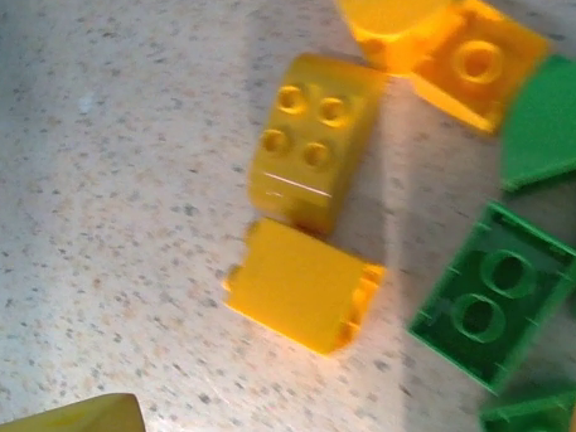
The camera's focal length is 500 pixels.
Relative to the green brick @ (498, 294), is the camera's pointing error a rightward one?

no

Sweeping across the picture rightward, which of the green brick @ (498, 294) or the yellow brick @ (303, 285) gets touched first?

the yellow brick

